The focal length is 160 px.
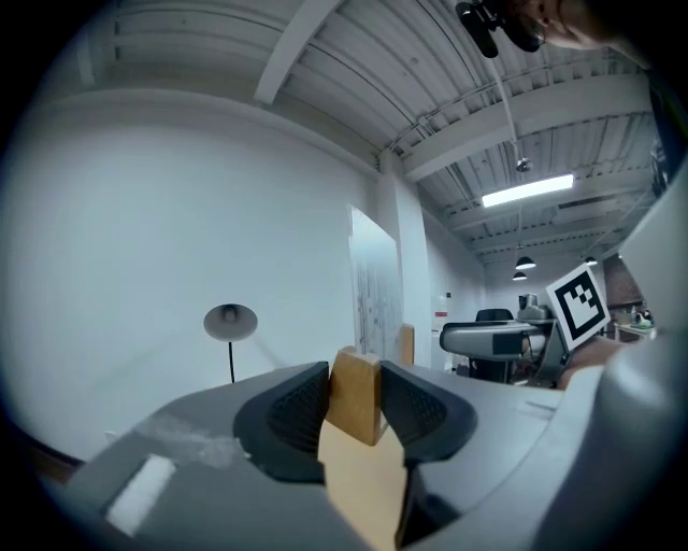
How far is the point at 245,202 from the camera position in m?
0.837

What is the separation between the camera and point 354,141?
1.394 meters

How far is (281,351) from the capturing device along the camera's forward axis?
0.883 m

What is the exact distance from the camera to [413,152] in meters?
1.502

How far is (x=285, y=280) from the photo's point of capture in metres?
0.954

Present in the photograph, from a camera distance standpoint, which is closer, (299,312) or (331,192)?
(299,312)

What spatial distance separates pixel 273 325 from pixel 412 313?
108.2 cm

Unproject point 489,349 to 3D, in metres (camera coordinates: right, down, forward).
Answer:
(0.128, 0.065, 0.113)

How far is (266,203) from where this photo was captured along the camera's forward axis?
915 mm

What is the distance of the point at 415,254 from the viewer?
1482 millimetres

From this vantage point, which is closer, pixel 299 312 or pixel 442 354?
pixel 299 312

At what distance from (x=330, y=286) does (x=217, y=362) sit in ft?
2.731

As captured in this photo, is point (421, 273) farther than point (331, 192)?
Yes

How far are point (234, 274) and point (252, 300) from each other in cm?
17.0

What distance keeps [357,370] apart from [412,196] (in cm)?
195.1

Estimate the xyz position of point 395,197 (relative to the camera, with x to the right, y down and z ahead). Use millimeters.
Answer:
(445, -765, 1421)

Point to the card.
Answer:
(579, 306)

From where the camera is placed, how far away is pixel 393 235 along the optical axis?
1404 millimetres
